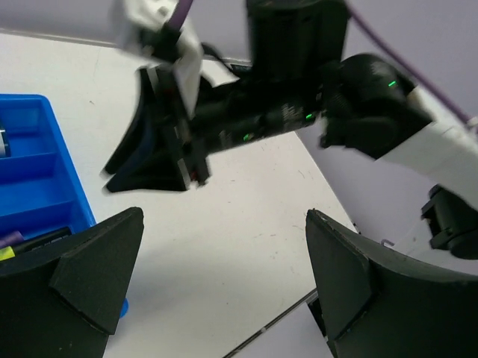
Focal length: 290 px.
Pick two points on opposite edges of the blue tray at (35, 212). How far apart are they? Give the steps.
Real size ≈ 19.5 cm
Edges: (47, 101), (47, 231)
Size in the image = 231 - 101 = 130 px
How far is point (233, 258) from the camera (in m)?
0.578
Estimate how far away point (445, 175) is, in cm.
28.8
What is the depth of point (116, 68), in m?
0.665
